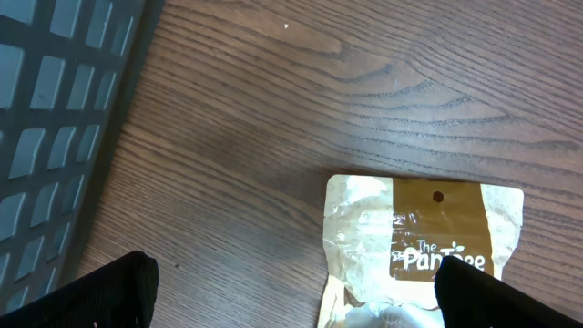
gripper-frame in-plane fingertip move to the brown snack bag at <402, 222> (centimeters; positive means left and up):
(-7.1, -4.4)
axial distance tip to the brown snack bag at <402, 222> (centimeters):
8.2
